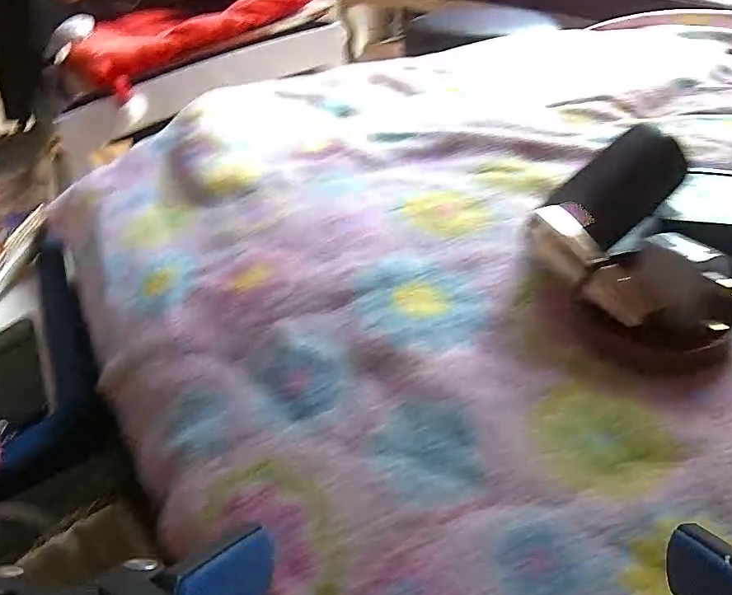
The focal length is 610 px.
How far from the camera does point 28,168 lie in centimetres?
85.6

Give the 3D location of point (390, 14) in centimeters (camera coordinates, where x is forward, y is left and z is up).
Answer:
(231.1, -5.7, 114.8)

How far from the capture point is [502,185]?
374 mm

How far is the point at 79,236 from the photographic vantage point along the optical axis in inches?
20.94

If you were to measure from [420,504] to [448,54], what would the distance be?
667mm

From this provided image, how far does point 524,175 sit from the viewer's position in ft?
1.251

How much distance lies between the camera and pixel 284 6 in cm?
85.8

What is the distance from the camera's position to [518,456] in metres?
0.215

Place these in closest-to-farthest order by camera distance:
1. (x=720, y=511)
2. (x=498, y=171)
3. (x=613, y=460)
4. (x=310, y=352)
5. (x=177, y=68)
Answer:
(x=720, y=511) < (x=613, y=460) < (x=310, y=352) < (x=498, y=171) < (x=177, y=68)

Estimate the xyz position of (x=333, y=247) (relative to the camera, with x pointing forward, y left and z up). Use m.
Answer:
(0.334, 0.018, 0.027)

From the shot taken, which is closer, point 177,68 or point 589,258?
point 589,258

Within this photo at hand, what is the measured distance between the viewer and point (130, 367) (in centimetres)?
34.1

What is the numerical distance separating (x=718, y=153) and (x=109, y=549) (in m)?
0.469

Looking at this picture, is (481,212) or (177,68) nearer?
(481,212)

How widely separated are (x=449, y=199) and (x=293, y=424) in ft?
0.578

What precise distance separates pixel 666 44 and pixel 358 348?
714 millimetres

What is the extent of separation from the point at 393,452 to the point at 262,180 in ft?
0.871

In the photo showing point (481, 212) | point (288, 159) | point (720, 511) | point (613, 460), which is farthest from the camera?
point (288, 159)

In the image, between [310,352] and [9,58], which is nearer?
[310,352]

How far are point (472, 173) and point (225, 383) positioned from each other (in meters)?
0.211

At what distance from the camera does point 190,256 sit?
39.2 cm

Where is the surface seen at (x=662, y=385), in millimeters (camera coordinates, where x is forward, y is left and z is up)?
(224, -118, -34)

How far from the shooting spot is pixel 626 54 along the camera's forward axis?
69.7cm
